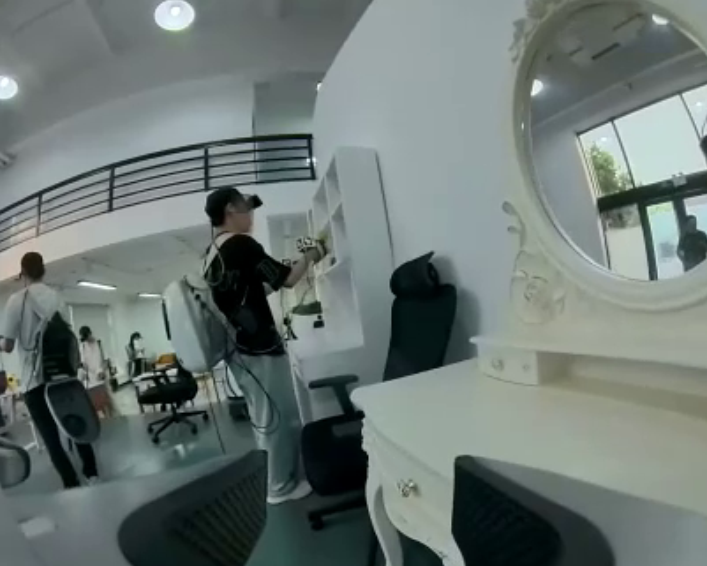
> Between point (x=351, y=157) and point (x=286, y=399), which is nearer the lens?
Point (x=286, y=399) is nearer.
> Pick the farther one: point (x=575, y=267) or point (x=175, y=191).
Probably point (x=175, y=191).
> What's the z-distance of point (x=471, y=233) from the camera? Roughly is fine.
Looks like 3 feet.
